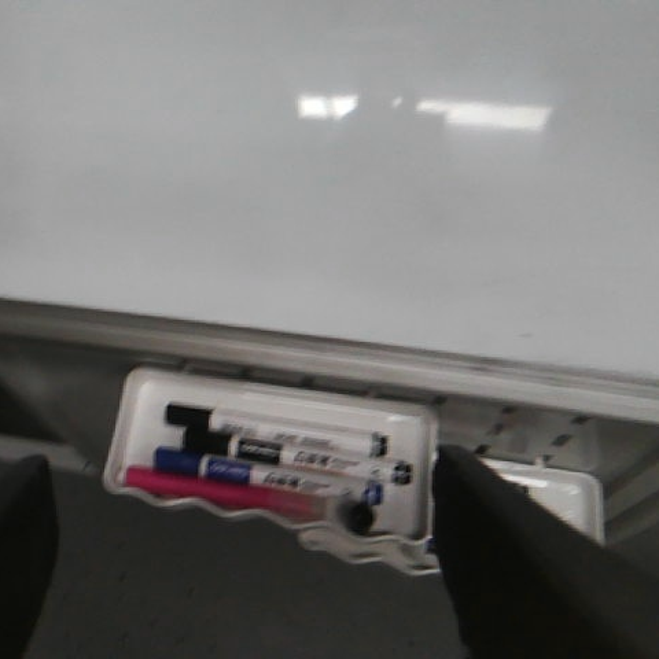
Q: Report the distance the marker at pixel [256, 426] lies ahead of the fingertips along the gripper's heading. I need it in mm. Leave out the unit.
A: 278
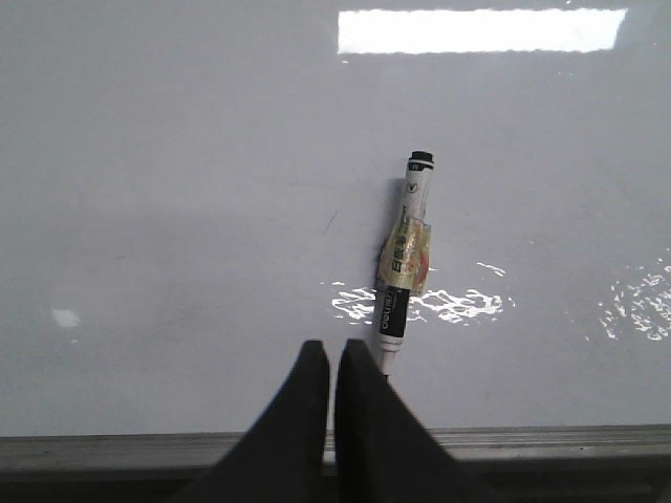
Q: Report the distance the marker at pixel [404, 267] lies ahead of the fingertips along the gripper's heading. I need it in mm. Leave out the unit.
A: 169
